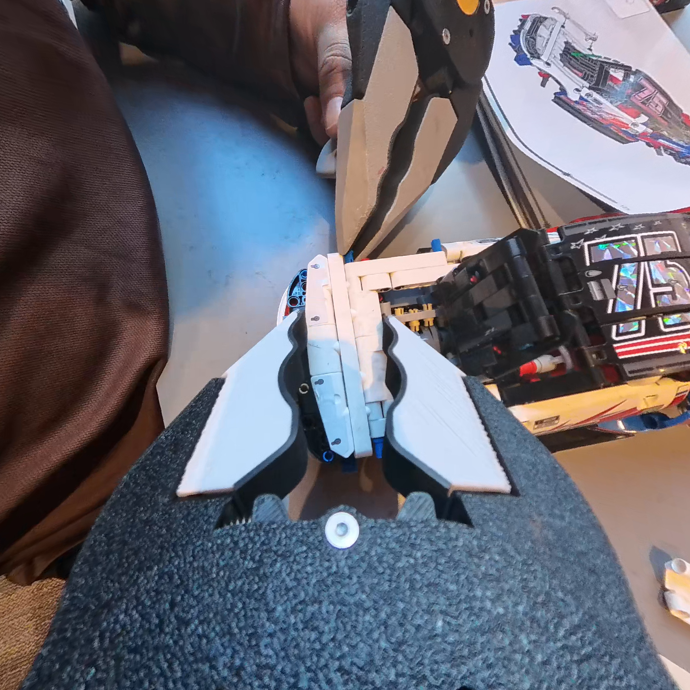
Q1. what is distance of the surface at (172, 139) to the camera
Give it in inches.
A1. 9.2

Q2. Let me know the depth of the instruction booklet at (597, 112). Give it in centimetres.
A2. 21.3

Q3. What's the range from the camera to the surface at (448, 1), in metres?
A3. 0.137

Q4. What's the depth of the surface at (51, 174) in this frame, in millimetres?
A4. 147

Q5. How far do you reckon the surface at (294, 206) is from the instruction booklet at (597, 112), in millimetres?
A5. 234

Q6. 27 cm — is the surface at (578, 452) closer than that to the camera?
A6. Yes

